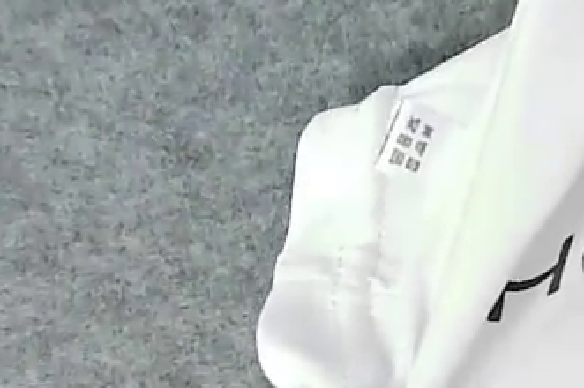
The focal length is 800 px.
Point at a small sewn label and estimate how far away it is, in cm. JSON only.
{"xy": [413, 131], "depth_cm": 16.6}
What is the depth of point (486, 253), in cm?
15.2
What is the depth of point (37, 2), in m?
0.202
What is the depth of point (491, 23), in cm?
20.3
